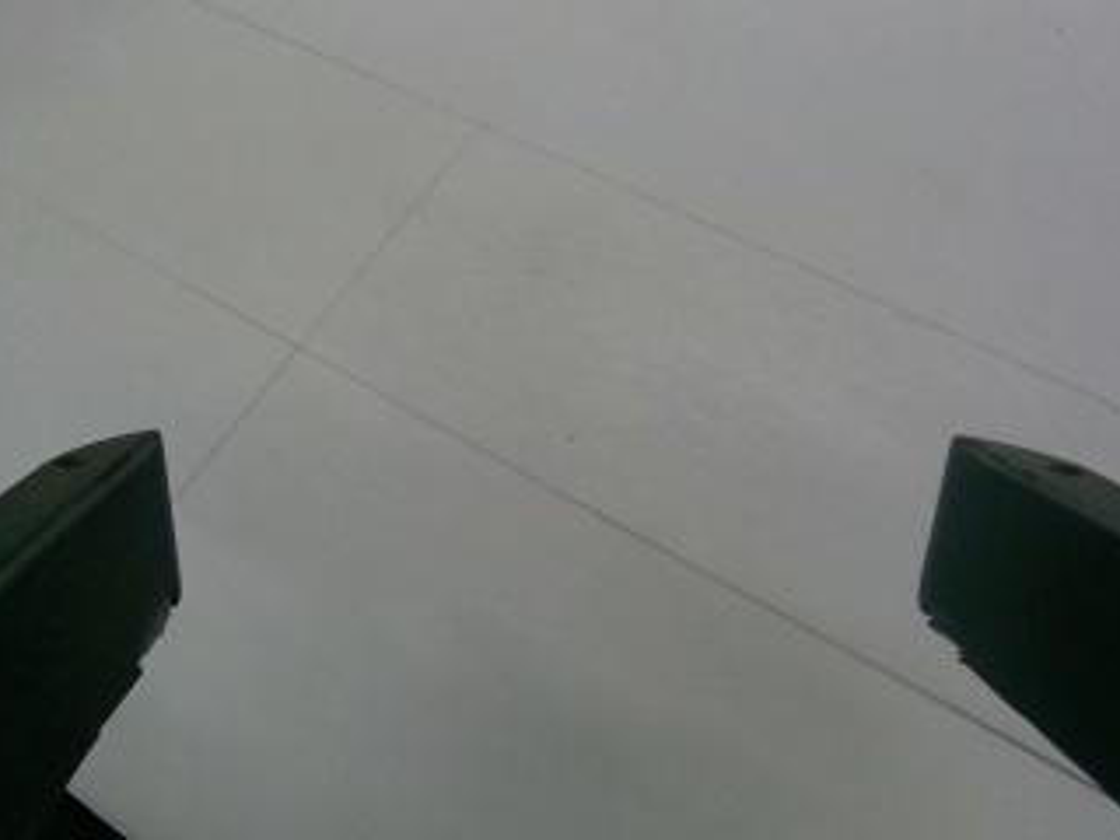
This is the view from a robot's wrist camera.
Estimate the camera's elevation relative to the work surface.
6.9 inches
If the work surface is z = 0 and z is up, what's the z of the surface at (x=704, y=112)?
0.0 inches
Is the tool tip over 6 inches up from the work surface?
nope
